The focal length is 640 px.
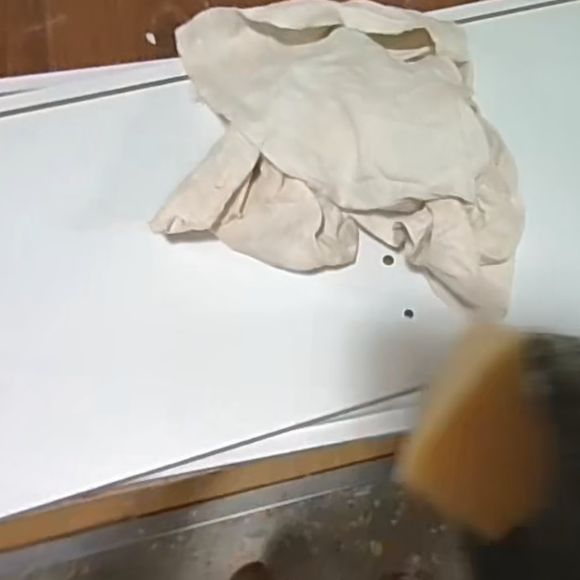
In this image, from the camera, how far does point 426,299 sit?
33.3 centimetres

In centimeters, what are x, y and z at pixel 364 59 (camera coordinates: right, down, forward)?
(4.0, -12.5, 32.9)

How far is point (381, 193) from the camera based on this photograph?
0.306 m

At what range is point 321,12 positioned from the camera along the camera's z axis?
36.2 cm

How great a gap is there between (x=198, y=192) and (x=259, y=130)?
4.5cm

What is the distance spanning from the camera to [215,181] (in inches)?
12.85

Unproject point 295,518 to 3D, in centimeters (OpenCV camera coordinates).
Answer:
(1.4, 39.8, 117.3)

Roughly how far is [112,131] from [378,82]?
163 millimetres

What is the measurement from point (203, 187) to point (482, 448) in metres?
0.182

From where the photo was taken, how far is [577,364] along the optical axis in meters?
0.235

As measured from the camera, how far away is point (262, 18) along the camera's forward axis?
1.222 feet

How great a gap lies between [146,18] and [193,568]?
0.964m

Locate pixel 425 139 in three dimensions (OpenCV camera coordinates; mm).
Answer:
(65, -72, 295)

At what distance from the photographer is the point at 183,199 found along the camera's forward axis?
1.068 ft

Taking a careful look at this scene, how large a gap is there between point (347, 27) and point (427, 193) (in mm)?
132

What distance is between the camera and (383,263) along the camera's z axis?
1.131 feet

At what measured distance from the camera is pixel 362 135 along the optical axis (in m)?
0.312
